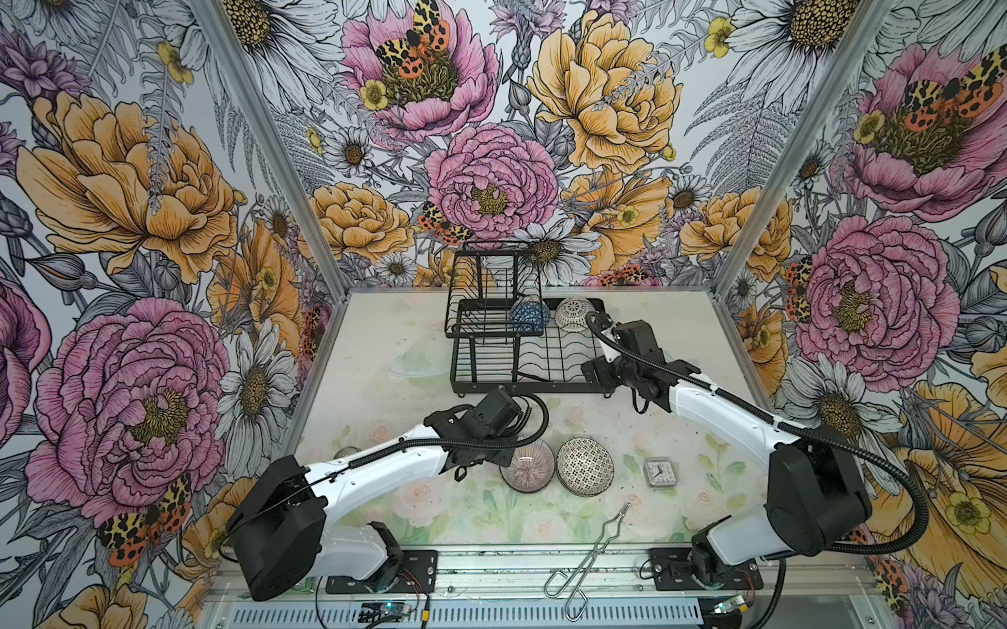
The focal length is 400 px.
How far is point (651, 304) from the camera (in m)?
1.22
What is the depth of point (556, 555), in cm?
78.8
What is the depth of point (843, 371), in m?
0.82
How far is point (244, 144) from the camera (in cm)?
83.8
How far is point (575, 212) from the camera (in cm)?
107.3
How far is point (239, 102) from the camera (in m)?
0.82
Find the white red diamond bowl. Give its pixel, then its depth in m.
(571, 312), 1.132 m
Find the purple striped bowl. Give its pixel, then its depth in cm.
(531, 470), 85.4 cm
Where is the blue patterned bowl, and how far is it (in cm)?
(529, 313), 113.2 cm
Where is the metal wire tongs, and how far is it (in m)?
(561, 584), 0.746 m
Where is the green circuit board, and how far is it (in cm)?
(368, 612), 74.0 cm
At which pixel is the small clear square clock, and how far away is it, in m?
(660, 472), 0.858 m
